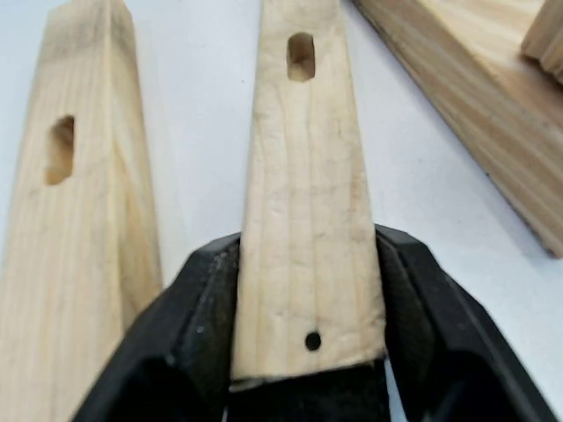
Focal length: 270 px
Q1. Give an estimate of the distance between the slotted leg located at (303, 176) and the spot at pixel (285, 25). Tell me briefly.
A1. Roughly 0.080 m in a straight line.

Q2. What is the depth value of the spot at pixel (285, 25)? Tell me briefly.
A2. That's 0.121 m.

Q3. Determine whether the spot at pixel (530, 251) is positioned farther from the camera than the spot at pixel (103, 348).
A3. Yes

